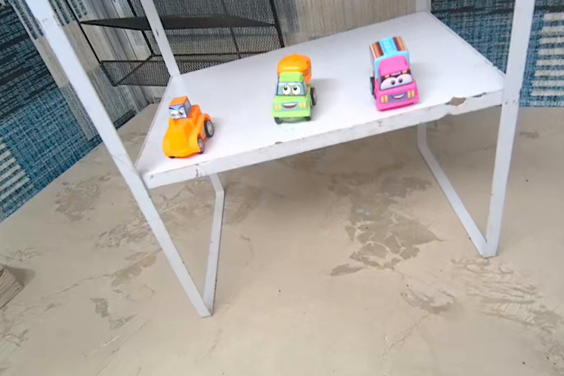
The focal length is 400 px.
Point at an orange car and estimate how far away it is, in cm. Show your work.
Pixel: (188, 124)
Endpoints: (184, 157), (193, 105)
Apparent span = sqrt((193 - 184)^2 + (157 - 105)^2) = 53 px
True span ≈ 4.1 cm
Distance from the camera = focal length * true span / apparent span = 400 * 4.1 / 53 = 30.9 cm
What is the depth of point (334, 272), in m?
0.413
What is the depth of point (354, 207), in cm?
47.8
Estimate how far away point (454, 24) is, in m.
0.563
